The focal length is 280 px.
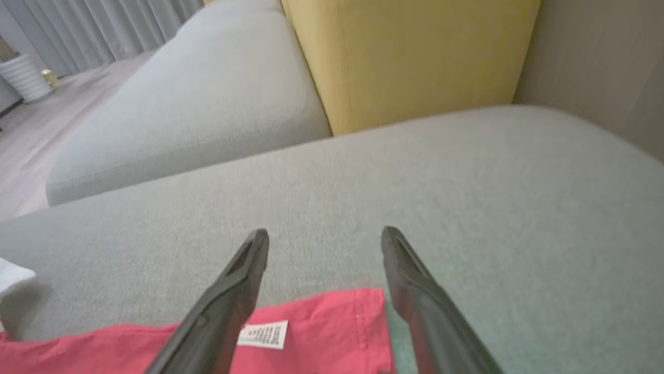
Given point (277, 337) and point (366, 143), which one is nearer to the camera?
point (277, 337)

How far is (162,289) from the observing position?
19.8 centimetres

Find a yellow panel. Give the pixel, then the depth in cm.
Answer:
(411, 49), 39.9 cm

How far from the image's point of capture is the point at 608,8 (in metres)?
0.34

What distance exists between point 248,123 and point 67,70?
4.09 metres

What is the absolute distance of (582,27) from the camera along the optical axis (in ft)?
1.23

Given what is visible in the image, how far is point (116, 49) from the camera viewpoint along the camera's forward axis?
3118mm

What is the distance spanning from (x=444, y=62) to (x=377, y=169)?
23.5cm

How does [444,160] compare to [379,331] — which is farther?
[444,160]

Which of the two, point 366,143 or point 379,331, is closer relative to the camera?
point 379,331

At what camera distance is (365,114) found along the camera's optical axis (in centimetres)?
45.8

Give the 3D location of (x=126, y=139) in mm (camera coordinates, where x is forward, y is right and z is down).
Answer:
(504, -378, -87)

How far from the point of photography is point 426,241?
8.07 inches

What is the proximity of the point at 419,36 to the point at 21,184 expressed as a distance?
6.051 feet

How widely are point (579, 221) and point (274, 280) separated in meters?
0.23

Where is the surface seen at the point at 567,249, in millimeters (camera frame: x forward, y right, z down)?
(188, 160, 42)

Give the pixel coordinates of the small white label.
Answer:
(263, 333)

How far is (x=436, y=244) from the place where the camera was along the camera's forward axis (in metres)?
0.20

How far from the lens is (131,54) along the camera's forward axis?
3174 millimetres
